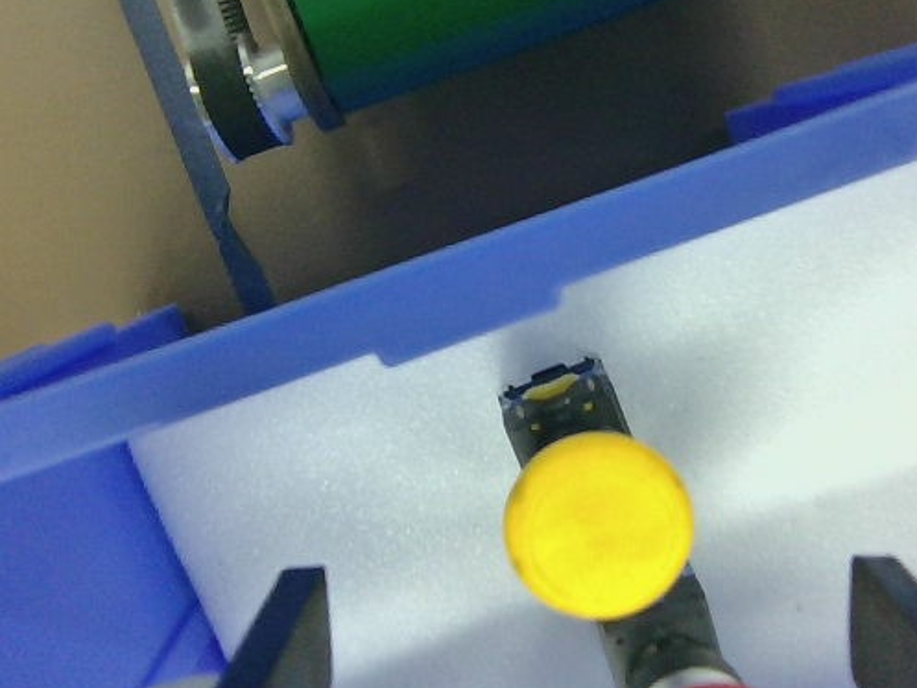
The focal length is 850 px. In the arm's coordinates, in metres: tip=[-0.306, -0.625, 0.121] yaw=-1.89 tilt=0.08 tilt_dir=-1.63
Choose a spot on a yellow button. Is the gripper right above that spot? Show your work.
Yellow button: at (598, 519)
Where the gripper would land: (579, 568)
Error right in the picture: about 0.004 m
Error up in the picture: about 0.010 m
Picture right, in the arm's axes = (cos(yaw), sin(yaw)) = (cos(-1.89), sin(-1.89)) = (-0.314, -0.949)
Picture up, in the arm's axes = (-sin(yaw), cos(yaw)) = (0.949, -0.314)
Move = error right * picture right + error up * picture up = 0.004 * (-0.314, -0.949) + 0.010 * (0.949, -0.314) = (0.008, -0.007) m
Goal = tip + move = (-0.306, -0.625) + (0.008, -0.007) = (-0.298, -0.632) m
Length of the move = sqrt(0.008^2 + (-0.007)^2) = 0.011 m
Lined up (within 0.02 m)? 0.011 < 0.02, so yes
